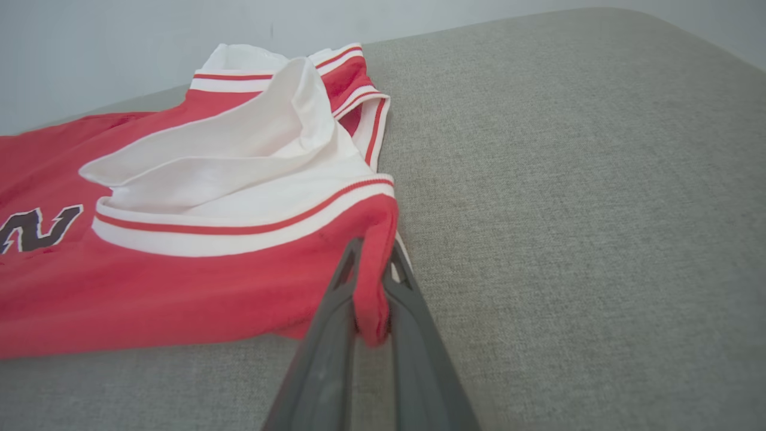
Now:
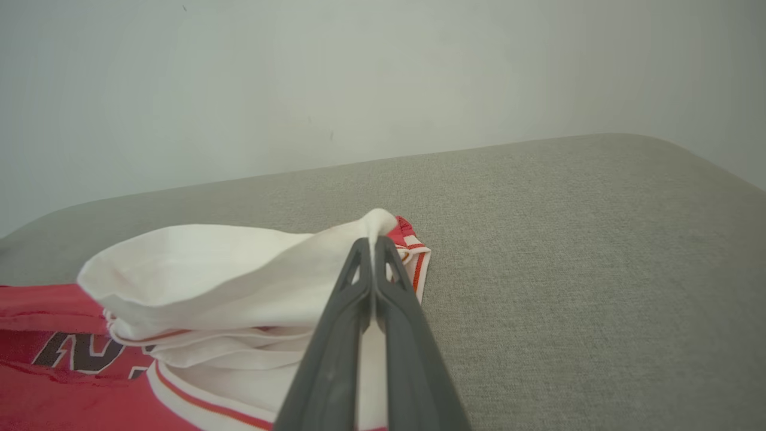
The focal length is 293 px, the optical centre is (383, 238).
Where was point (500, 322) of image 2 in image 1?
[450, 203]
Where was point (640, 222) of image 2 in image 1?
[612, 90]
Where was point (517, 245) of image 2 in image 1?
[474, 122]
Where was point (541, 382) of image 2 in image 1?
[492, 259]
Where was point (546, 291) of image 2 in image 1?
[503, 167]
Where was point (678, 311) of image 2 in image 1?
[648, 176]
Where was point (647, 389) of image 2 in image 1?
[609, 257]
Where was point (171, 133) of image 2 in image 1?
[77, 44]
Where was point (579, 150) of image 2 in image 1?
[552, 23]
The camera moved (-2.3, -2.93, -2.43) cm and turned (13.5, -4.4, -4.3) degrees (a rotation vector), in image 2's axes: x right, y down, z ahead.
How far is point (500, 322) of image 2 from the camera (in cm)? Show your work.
In image 1: (450, 203)
Lens distortion: small
Corrected for the turn = (450, 203) rotated by (-13.5, 4.4, 4.3) degrees = (474, 278)
Shift in y = 278 − 322 = -44 px
Pixels from centre = 278 − 238 = 40 px
Depth = (focal length × move down − pixels from centre × move ahead) / shift = (293 × (-2.93) − 40 × (-2.43)) / (-44) = (-858.49 − (-97.2)) / (-44) = -761.29 / (-44) = 17.3 cm
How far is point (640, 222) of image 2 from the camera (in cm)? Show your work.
In image 1: (612, 90)
Lens distortion: too large to triangulate
Depth ≈ 21.6 cm
